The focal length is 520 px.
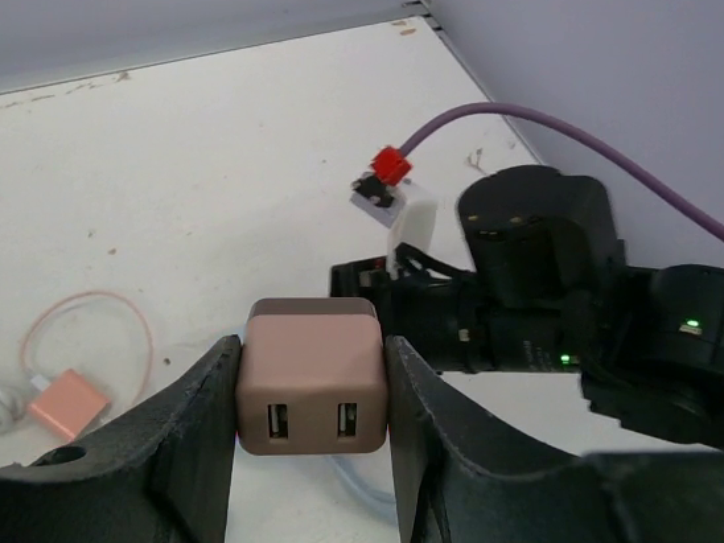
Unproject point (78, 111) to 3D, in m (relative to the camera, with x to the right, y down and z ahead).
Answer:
(-0.293, -0.165, 0.515)

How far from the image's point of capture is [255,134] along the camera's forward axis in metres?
0.574

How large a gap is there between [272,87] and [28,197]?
0.964ft

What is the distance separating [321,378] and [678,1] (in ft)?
2.082

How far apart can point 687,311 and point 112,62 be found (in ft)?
1.937

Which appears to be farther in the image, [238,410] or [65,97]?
[65,97]

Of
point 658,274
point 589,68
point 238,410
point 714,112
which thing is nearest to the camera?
point 238,410

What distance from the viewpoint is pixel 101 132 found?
51.3cm

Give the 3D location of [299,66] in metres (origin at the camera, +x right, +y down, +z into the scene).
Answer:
(-0.080, -0.259, 0.641)

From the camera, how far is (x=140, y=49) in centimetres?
57.6

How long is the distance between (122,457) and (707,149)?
686mm

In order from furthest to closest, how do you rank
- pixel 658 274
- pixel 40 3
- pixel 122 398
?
pixel 40 3 → pixel 122 398 → pixel 658 274

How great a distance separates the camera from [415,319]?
1.041 ft

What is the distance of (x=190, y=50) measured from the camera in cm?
60.0

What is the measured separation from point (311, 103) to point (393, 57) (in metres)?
0.163

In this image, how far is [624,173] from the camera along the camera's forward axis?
670mm

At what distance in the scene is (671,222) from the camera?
64.7 centimetres

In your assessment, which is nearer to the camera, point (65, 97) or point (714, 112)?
point (65, 97)

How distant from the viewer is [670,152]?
617mm

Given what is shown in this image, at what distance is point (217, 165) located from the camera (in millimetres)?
540

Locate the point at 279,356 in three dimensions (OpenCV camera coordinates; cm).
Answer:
(-2.2, 2.3, 14.0)

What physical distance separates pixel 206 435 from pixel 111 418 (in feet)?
1.190

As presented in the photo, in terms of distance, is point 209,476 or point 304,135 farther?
point 304,135
